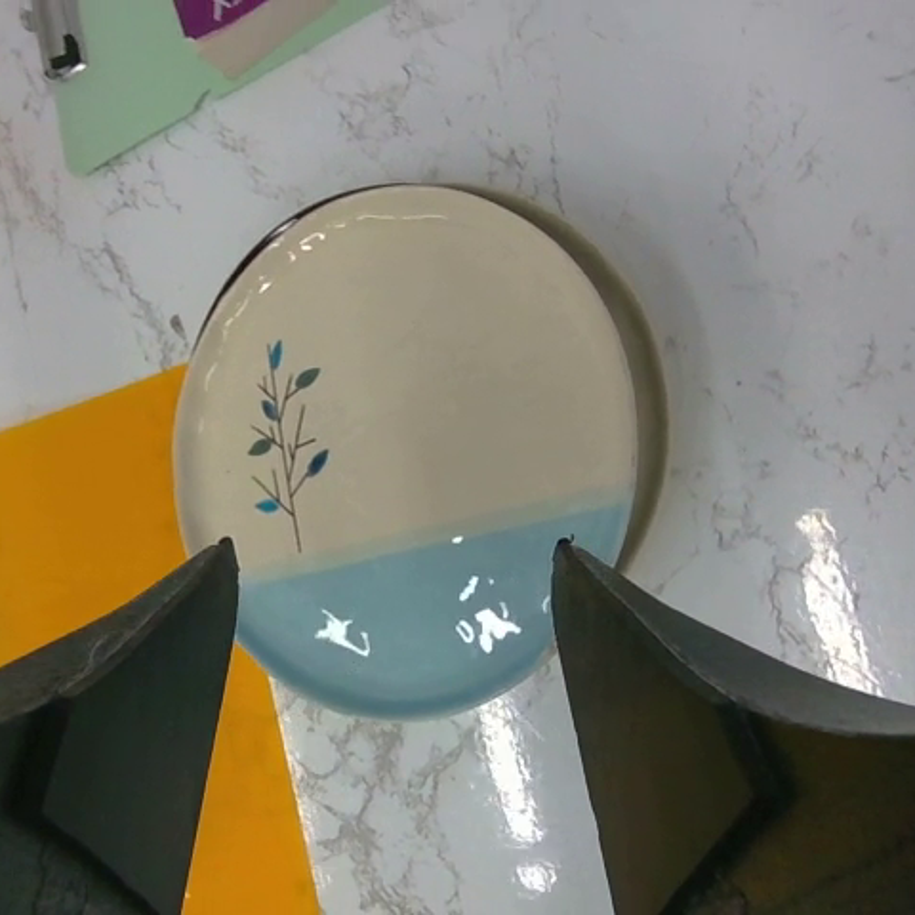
distance, fingertips to the cream-and-pale-blue sprig plate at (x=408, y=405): 143 mm.
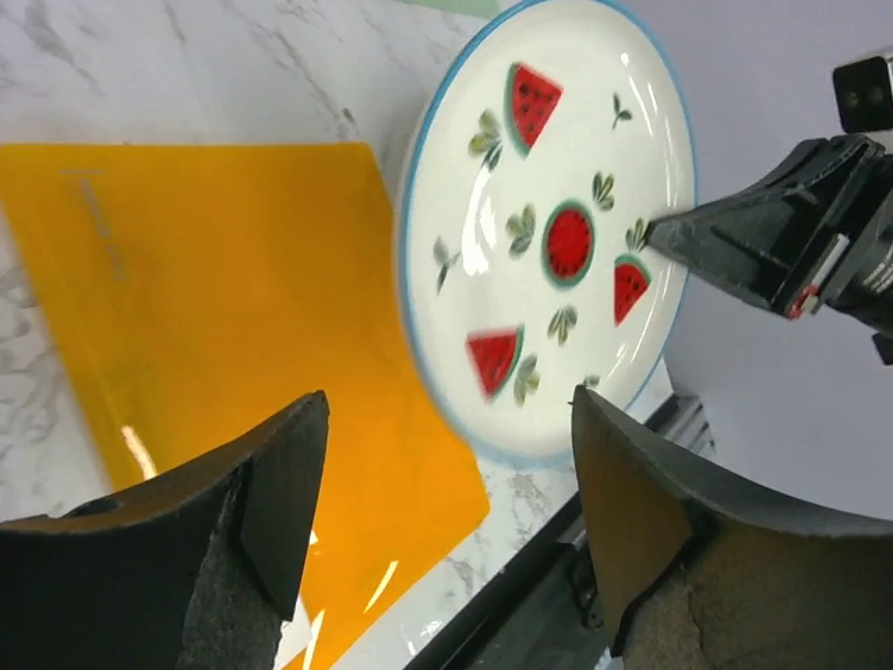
distance, fingertips to the cream plate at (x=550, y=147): 138 mm.
